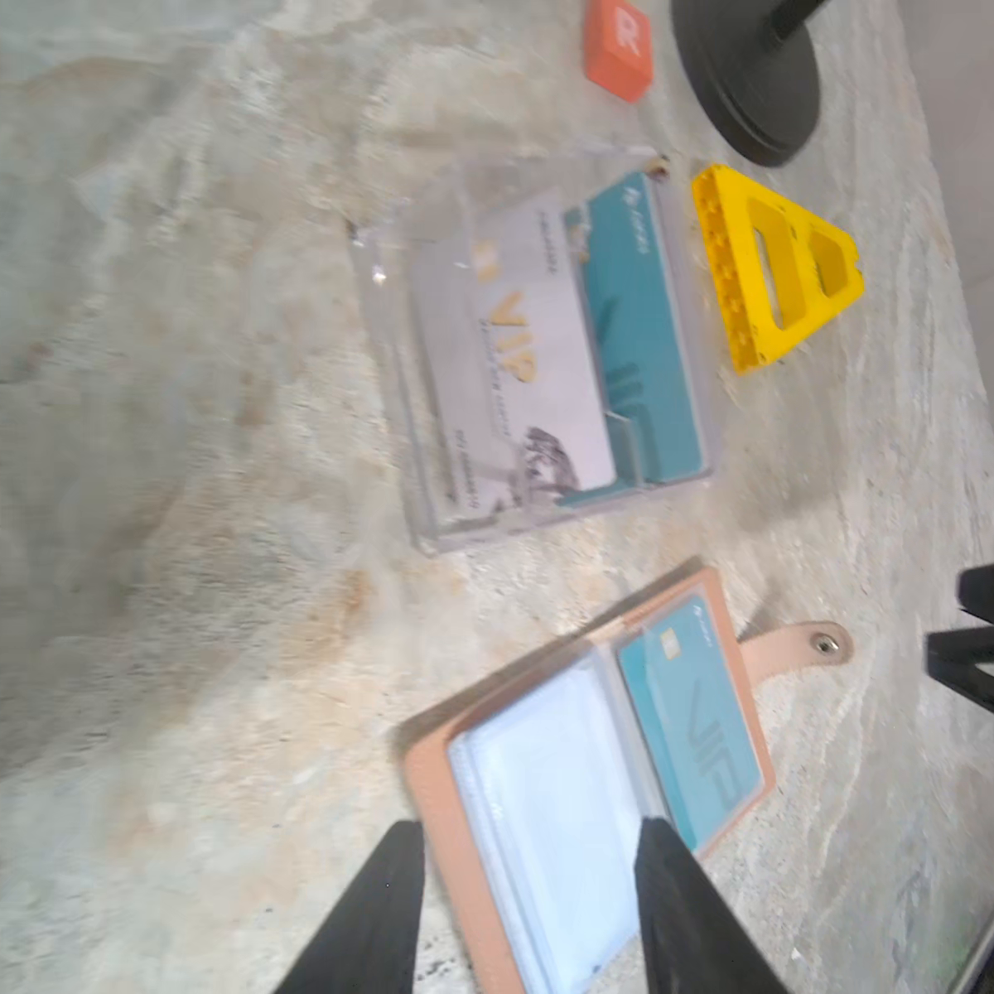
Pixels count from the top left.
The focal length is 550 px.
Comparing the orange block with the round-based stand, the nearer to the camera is the orange block.
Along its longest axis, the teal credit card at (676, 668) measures 9.1 centimeters.
